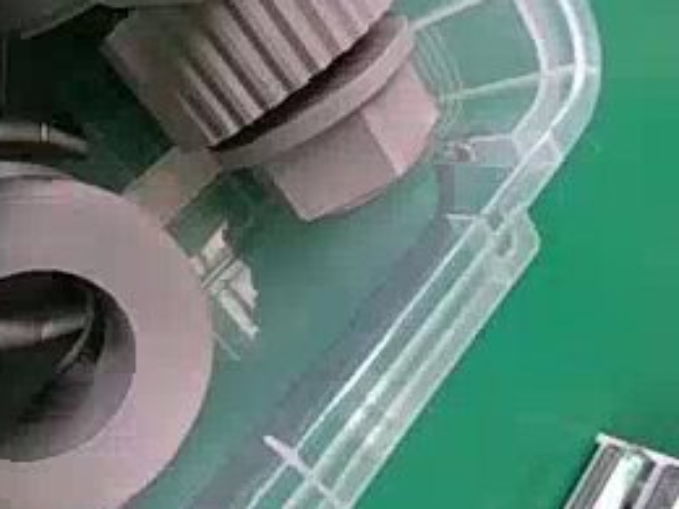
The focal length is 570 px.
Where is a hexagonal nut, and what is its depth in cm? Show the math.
Location: (338, 170)
Edges: (290, 202), (432, 100)
Size in pixels = √((432 − 290)² + (202 − 100)²) = 175 px
True size ≈ 7.3 cm
Depth = focal length × true size ÷ size in pixels = 570 × 7.3 ÷ 175 = 23.8 cm
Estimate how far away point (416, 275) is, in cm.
17.5
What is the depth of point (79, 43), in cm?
24.5
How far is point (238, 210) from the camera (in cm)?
28.3
